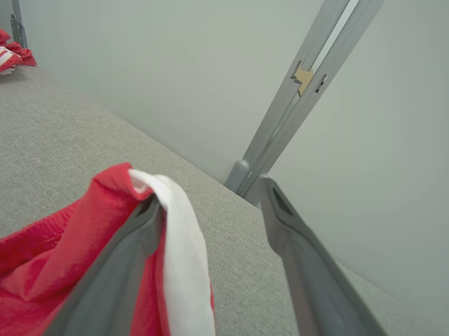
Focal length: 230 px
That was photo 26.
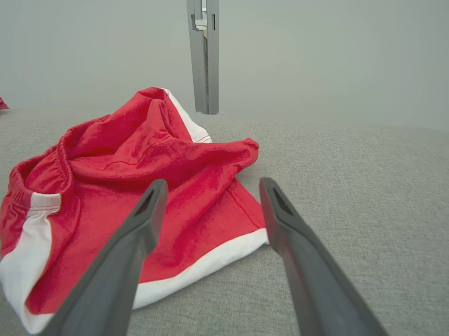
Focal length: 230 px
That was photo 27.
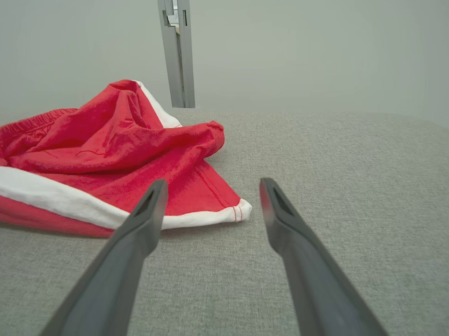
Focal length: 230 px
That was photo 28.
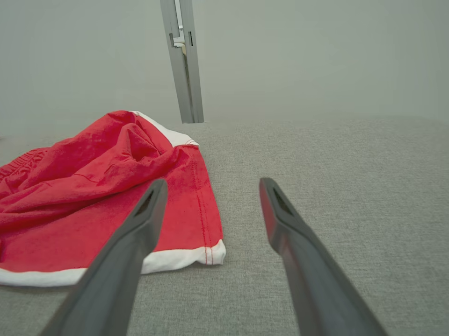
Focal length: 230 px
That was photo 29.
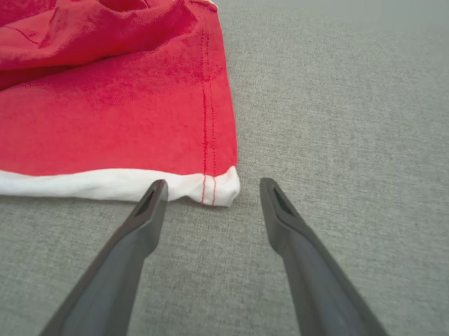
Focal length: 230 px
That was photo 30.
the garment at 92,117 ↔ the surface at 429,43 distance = 312 mm.
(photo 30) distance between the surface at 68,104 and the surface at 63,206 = 67 mm.
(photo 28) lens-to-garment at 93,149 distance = 241 mm.
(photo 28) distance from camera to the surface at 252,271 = 173 mm.
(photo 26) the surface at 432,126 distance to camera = 405 mm.
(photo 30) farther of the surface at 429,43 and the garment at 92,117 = The surface at 429,43.
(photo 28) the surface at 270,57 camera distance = 624 mm.
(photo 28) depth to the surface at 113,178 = 226 mm.
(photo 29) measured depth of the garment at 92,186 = 229 mm.
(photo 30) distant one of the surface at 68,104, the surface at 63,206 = The surface at 68,104.
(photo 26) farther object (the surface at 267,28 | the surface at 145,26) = The surface at 145,26.
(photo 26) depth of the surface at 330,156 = 503 mm.
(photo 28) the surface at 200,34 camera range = 598 mm.
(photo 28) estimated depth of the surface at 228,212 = 196 mm.
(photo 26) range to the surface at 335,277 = 64 mm.
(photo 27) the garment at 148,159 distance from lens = 221 mm.
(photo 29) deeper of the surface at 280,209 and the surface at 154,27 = The surface at 154,27.
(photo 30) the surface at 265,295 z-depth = 98 mm.
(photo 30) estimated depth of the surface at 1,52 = 119 mm.
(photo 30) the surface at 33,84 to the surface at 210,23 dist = 125 mm.
